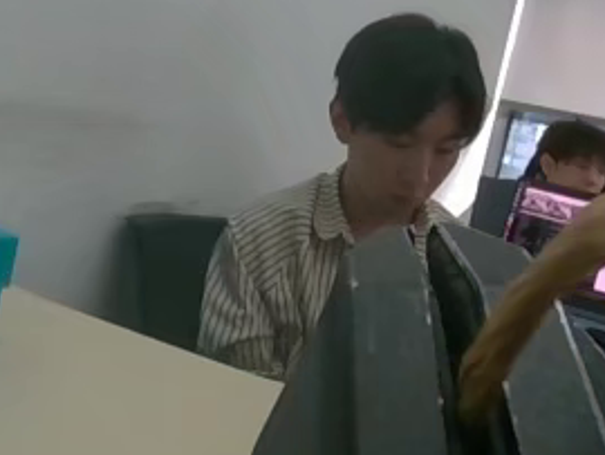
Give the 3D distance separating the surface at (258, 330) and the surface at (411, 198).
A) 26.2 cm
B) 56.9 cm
A
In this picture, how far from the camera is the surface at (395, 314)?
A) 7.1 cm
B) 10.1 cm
A
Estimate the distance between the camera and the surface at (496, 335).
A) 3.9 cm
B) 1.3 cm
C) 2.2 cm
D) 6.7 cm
D
